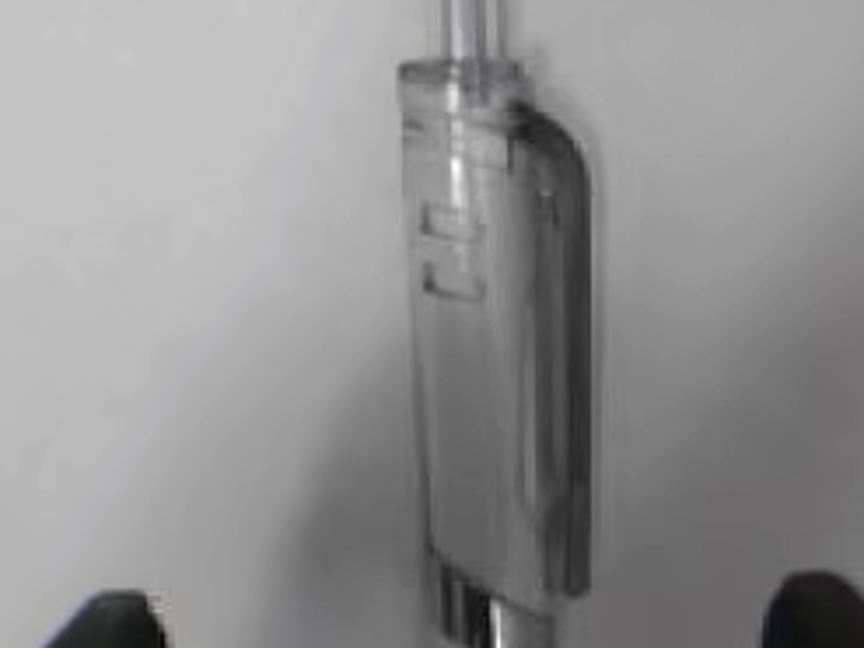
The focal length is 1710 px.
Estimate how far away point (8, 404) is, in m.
0.154
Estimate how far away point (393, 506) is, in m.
0.155
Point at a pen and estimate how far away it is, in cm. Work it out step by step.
Location: (491, 173)
Endpoints: (425, 595), (582, 588)
Size in pixels = √((582 - 425)² + (595 - 588)²) = 157 px
Real size ≈ 1.4 cm
Depth = focal length · real size / size in pixels = 1710 · 1.4 / 157 = 15.2 cm
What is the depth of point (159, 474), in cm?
15.5
